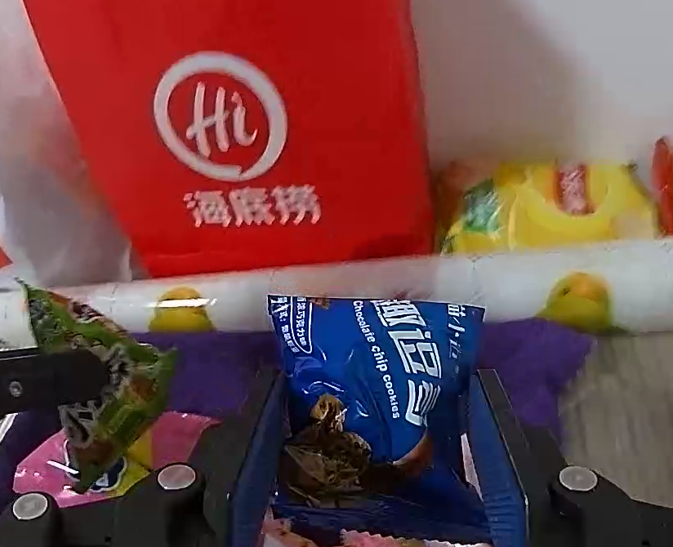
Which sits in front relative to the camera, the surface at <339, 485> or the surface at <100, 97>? The surface at <339, 485>.
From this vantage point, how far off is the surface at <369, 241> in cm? ~32.6 cm.
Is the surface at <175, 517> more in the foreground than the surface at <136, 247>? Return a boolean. True
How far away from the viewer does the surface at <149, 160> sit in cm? ~31.0 cm.
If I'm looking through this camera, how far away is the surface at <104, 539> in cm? ~6.9 cm.
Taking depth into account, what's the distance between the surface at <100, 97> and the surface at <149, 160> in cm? ~5.4 cm.
